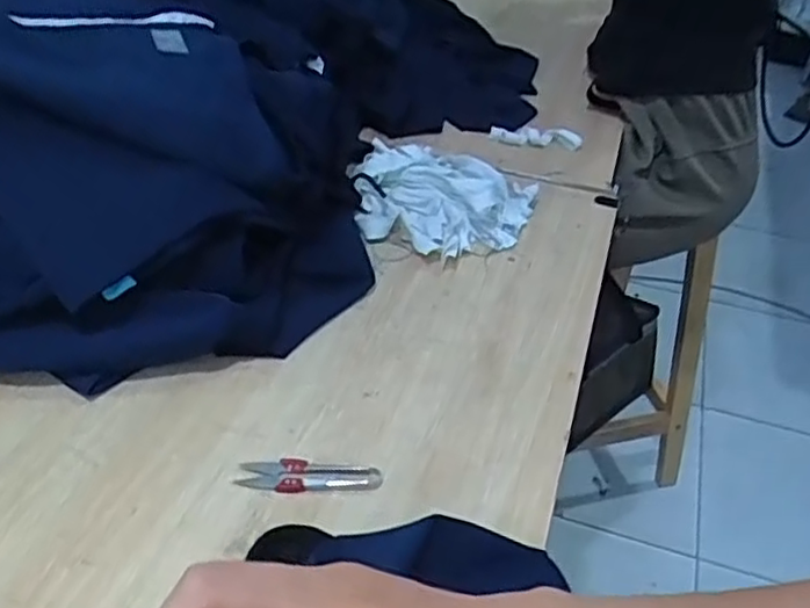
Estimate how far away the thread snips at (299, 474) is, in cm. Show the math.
Edges: (234, 481), (382, 480)
Actual span: about 10.8 cm
Apparent span = sqrt((382 - 234)^2 + (481 - 480)^2) = 148 px
Focal length: about 760 px
Distance from the camera = focal length * actual span / apparent span = 760 * 10.8 / 148 = 55.5 cm
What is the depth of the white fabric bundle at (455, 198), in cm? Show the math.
Edges: (348, 173), (532, 213)
Actual span: about 20.0 cm
Apparent span = sqrt((532 - 348)^2 + (213 - 173)^2) = 188 px
Distance from the camera = focal length * actual span / apparent span = 760 * 20.0 / 188 = 80.9 cm
